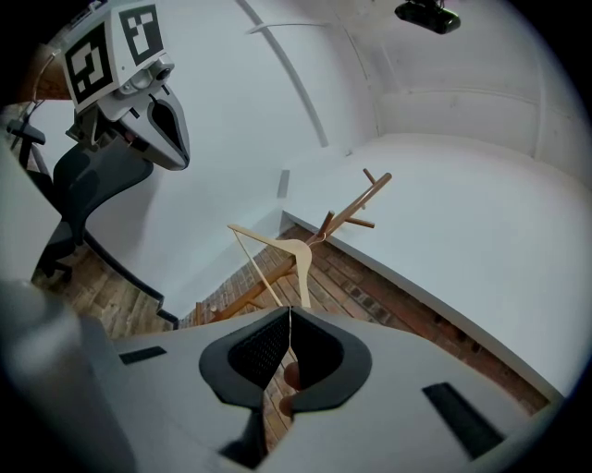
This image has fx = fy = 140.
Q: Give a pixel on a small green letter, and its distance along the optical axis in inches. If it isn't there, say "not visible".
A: not visible
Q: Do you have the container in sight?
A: no
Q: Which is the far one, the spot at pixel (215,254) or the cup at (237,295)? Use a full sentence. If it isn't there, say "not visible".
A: not visible
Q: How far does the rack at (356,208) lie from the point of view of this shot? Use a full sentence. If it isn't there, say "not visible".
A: Looking through the camera, the rack at (356,208) is about 16.6 in away.
